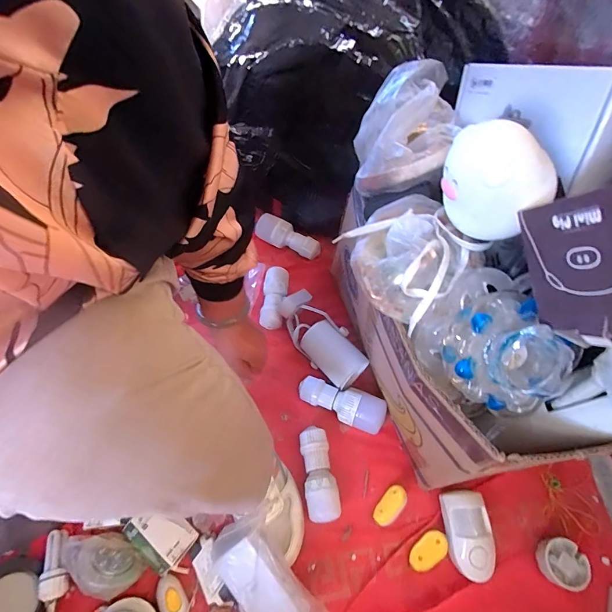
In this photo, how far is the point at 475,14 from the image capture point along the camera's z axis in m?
0.536

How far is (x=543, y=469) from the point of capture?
56.0 centimetres

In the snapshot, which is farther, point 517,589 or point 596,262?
point 517,589

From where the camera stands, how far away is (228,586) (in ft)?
1.547

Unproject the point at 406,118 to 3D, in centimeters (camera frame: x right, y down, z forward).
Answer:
(11.2, -20.8, 39.9)

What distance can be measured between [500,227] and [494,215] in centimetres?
1.7

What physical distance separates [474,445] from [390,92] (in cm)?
41.0

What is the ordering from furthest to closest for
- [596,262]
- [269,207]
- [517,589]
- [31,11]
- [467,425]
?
[269,207], [517,589], [467,425], [596,262], [31,11]

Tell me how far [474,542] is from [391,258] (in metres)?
0.423

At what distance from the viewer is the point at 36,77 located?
10.7 cm

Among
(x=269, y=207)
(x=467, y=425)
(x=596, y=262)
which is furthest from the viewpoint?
(x=269, y=207)

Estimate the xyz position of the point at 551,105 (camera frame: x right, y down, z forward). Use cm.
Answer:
(26.9, -21.9, 39.2)

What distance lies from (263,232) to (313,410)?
38.6 centimetres

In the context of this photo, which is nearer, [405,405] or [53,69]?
[53,69]

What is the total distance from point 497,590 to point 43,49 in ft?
2.280

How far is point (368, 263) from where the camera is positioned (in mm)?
372

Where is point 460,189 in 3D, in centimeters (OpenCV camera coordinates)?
(14.2, -10.7, 32.9)

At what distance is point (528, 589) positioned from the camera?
19.39 inches

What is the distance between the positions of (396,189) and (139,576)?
1.953ft

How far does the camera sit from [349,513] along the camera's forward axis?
0.537m

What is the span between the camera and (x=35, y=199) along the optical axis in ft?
0.411

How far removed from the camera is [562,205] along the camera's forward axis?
0.277 meters
